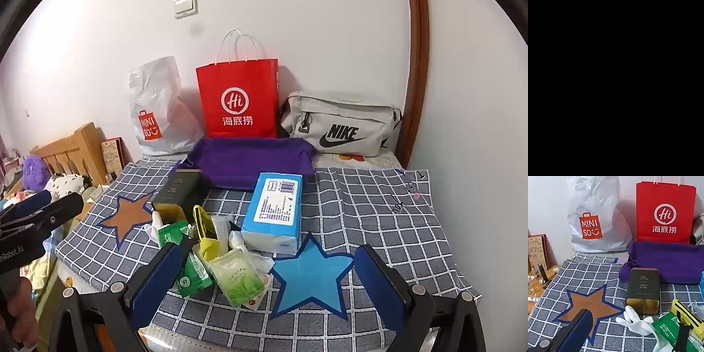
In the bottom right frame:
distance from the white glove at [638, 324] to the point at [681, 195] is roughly 47.2 cm
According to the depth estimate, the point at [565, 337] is 8.1 cm from the camera.
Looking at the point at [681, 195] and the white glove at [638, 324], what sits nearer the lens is the white glove at [638, 324].
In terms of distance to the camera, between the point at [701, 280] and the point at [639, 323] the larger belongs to the point at [701, 280].
